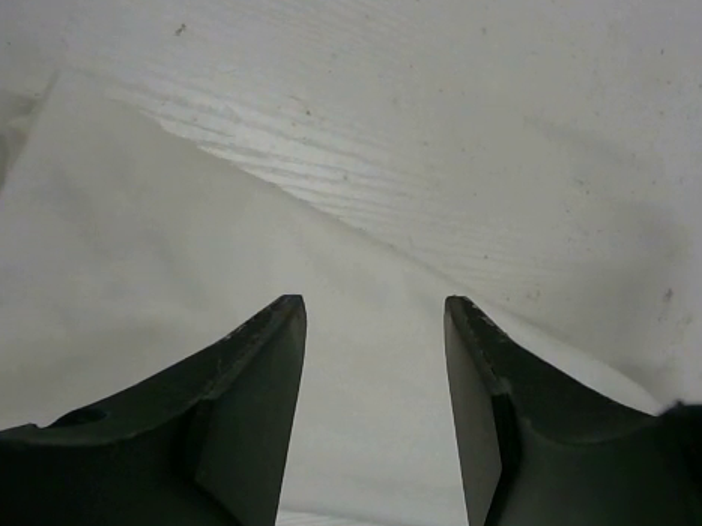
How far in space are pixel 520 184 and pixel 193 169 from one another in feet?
0.552

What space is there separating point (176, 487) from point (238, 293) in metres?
0.151

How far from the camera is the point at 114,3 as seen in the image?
194mm

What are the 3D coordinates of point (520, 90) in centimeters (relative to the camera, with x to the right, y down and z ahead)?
(8.8, -8.9, 29.5)

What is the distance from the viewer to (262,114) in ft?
0.728

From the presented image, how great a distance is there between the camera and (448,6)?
26.8 cm

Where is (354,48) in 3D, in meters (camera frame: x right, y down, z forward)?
(0.001, -0.089, 0.242)

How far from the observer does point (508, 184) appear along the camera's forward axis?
29.2 centimetres

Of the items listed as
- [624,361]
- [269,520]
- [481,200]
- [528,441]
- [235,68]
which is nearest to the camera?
[528,441]

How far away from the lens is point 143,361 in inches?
8.01

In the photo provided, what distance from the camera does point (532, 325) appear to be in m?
0.305

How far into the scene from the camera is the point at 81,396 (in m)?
0.194

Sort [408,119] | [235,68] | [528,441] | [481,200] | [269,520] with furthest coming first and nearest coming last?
[481,200], [408,119], [235,68], [269,520], [528,441]

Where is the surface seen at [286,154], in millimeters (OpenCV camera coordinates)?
(-25, -42, 228)

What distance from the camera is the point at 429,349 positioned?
26.8 cm

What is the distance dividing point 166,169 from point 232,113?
0.105ft

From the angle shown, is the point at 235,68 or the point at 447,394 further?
the point at 447,394

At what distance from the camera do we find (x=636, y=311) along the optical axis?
1.168ft

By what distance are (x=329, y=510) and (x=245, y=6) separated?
201 millimetres

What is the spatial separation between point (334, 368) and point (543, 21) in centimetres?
21.2

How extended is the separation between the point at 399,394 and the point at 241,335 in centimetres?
15.8

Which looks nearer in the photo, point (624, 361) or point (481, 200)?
point (481, 200)

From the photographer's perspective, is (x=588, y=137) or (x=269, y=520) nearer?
(x=269, y=520)
